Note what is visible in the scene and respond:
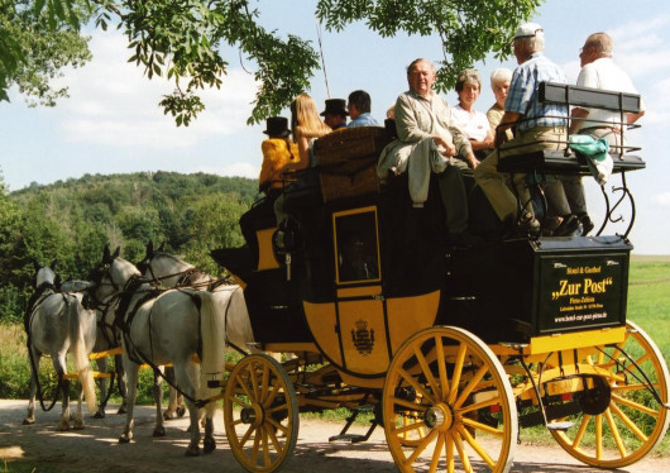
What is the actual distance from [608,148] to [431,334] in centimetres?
187

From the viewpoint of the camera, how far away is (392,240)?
20.2 feet

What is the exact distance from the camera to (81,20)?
2291 centimetres

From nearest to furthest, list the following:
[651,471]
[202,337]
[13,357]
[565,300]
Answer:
[565,300] → [651,471] → [202,337] → [13,357]

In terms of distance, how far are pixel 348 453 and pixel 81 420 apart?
4.31 metres

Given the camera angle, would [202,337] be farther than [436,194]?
Yes

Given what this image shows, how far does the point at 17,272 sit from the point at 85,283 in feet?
141

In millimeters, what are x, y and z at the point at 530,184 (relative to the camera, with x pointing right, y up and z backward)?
(1391, 374, -5710)

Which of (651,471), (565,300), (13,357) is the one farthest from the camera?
(13,357)

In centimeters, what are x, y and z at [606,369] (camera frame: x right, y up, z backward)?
(226, -111, -668)

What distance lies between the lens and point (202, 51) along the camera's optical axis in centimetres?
884

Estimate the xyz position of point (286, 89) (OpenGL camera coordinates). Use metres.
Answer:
(-0.77, 2.33, -12.70)

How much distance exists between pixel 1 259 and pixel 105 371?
1780 inches

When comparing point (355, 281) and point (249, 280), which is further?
point (249, 280)

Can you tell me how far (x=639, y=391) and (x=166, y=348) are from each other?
5.45m

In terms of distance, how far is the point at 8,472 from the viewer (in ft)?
25.5

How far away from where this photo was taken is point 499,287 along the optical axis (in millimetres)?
5724

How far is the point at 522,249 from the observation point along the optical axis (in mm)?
5601

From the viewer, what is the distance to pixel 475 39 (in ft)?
42.1

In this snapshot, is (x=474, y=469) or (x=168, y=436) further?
(x=168, y=436)

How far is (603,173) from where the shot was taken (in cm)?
551

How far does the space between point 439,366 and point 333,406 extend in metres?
1.80

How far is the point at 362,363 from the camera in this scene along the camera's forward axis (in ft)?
21.4
